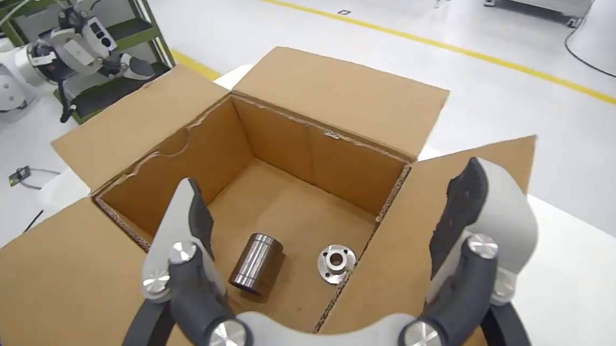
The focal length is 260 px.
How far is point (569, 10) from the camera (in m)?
2.534
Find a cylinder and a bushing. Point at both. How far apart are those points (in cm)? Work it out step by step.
Cylinder: at (256, 262), depth ≈ 32.8 cm
Bushing: at (336, 260), depth ≈ 38.1 cm
Offset in the image plane ≈ 10.3 cm
Depth offset = 38.1 - 32.8 = 5.3 cm
Distance = √(offset in the image plane² + depth offset²) = √(10.3² + 5.3²) = 11.6 cm
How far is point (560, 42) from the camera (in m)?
2.311
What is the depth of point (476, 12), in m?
2.922
